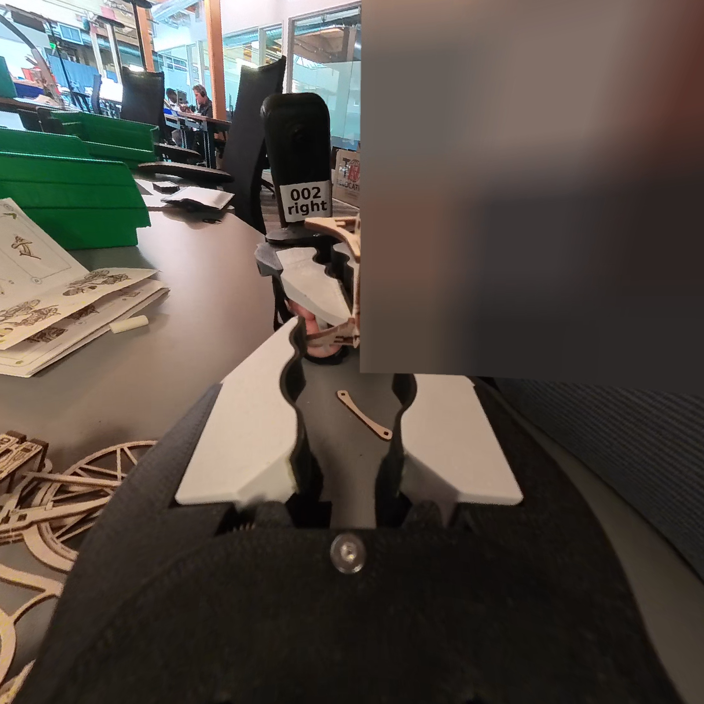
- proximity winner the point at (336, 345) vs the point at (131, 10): point at (336, 345)
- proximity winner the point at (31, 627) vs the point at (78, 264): point at (31, 627)
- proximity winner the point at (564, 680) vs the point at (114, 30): point at (564, 680)
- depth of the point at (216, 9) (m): 4.30
